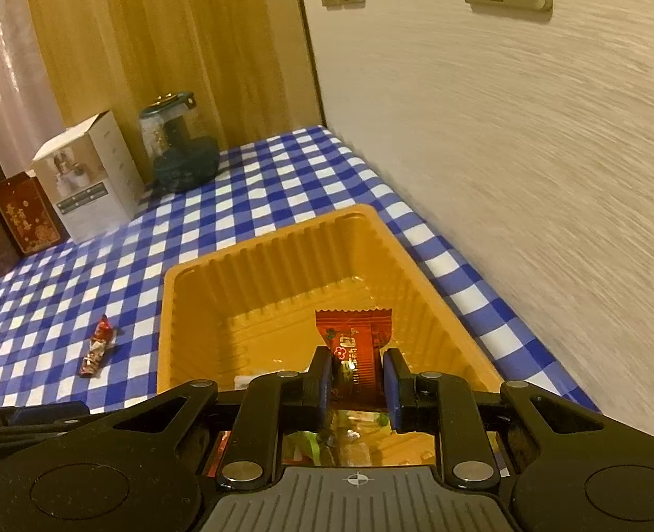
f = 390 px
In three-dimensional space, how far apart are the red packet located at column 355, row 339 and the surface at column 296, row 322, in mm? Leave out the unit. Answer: 234
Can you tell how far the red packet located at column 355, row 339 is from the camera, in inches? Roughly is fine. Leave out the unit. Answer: 6
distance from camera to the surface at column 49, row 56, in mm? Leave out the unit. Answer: 537
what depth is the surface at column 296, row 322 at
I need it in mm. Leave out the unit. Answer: 377
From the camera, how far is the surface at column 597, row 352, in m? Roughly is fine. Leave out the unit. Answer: 0.23
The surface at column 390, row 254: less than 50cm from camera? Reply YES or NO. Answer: YES.
